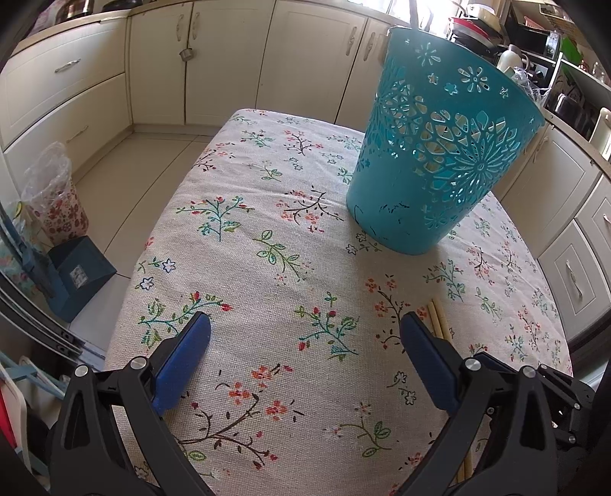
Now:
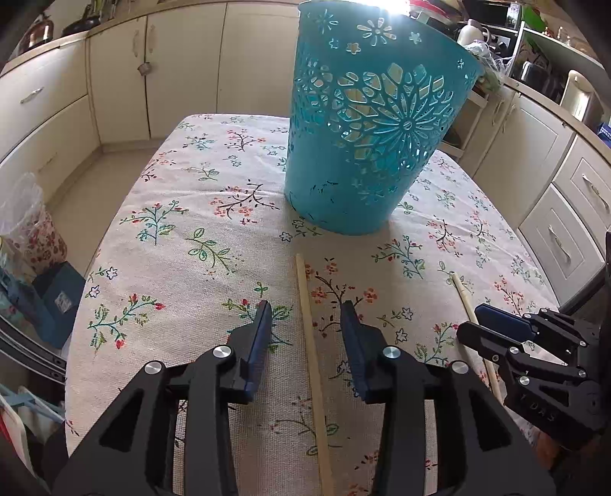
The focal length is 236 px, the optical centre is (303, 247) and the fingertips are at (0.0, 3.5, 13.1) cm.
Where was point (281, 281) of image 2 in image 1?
[348, 292]
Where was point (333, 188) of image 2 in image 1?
[404, 210]
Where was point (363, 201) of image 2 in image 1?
[426, 225]
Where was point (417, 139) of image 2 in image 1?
[484, 178]
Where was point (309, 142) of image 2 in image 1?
[389, 164]
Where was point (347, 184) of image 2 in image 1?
[417, 209]
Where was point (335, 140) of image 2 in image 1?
[416, 168]
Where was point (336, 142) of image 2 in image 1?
[417, 170]
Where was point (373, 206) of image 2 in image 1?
[432, 231]
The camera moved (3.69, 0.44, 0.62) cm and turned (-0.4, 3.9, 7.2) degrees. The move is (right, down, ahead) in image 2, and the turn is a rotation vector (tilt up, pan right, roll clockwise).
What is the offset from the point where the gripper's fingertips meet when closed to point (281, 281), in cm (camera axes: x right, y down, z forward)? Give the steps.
Match in image 1: (348, 292)
Lens distortion: small
Without the rotation = (348, 292) rotated by (0.4, -3.9, -7.2) degrees = (337, 285)
Shift in x = 337 − 281 = 56 px
Pixels from centre = 337 − 303 = 34 px
Depth = (focal length × move right − pixels from centre × move ahead) ÷ shift = (236 × 3.69 − 34 × 0.62) ÷ 56 = (870.84 − 21.08) ÷ 56 = 849.76 ÷ 56 = 15.2 cm
Right of the camera = (x − centre x) × depth ÷ focal length = (281 − 303) × 15.2 ÷ 236 = -1.4 cm
Down from the camera = (y − centre y) × depth ÷ focal length = (281 − 247) × 15.2 ÷ 236 = 2.2 cm
From the fingertips = (right, down, depth) − fingertips = (-1.4, 2.2, 15.2) − (0.0, 3.5, 13.1) = (-1.4, -1.3, 2.1) cm
Would the fingertips close on that exact spot? no
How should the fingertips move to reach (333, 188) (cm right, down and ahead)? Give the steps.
Match in image 1: (404, 210)
Lens distortion: too large to triangulate
Estimated depth ≈ 15.4 cm
Right of the camera ≈ 2.0 cm
Down from the camera ≈ -4.0 cm
From the fingertips = (right, down, depth) − fingertips = (2.0, -4.0, 15.4) − (0.0, 3.5, 13.1) = (2.0, -7.5, 2.3) cm
Would the fingertips close on that exact spot? no
